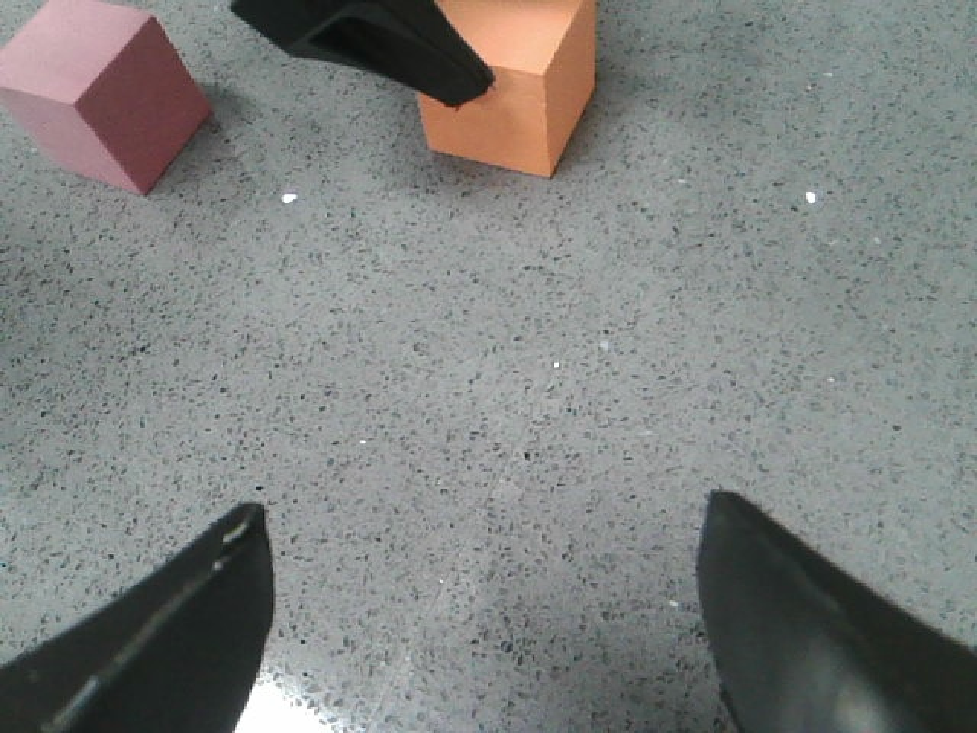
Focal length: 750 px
To set a cup down as far from the pinkish-red cube at column 96, row 83 as possible, which side of the image should it go on, right or left?

right

If a cursor that belongs on the pinkish-red cube at column 96, row 83 sat on the orange cube at column 538, row 45 instead, which way would it be off, right or left?

right

